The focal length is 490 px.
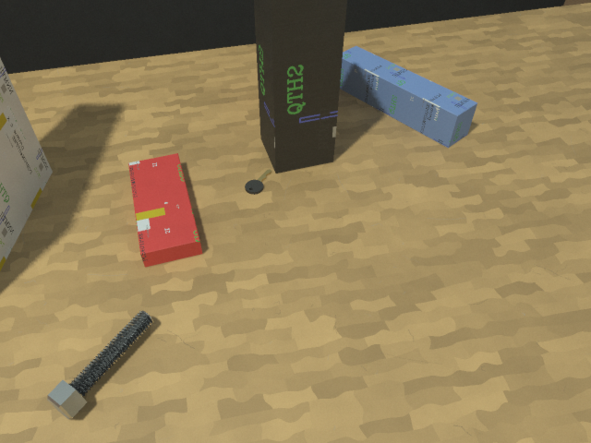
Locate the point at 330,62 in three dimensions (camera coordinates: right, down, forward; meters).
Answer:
(0.033, -0.154, 0.477)

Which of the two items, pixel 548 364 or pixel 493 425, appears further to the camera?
pixel 548 364

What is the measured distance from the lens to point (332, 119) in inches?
20.78

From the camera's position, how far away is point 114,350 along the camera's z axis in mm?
384

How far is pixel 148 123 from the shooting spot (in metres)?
0.62

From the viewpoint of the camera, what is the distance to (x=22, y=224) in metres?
0.49

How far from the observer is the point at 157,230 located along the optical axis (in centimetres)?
46.9

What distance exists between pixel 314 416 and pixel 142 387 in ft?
0.45

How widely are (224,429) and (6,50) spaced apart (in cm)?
89.3

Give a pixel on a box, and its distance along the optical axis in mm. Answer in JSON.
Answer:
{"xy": [162, 210], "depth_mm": 487}

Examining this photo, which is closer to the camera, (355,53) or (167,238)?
(167,238)

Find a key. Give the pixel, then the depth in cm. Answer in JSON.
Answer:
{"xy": [256, 184], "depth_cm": 54.1}

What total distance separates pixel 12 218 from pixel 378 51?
556mm

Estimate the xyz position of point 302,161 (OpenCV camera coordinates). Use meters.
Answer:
(0.007, -0.068, 0.556)

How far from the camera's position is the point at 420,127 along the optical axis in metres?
0.61

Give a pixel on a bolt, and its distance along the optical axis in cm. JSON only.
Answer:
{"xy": [93, 372], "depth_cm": 36.9}

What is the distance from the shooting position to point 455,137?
58.8cm

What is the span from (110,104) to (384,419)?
0.53m

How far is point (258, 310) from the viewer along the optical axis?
0.43m

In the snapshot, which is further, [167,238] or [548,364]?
[167,238]
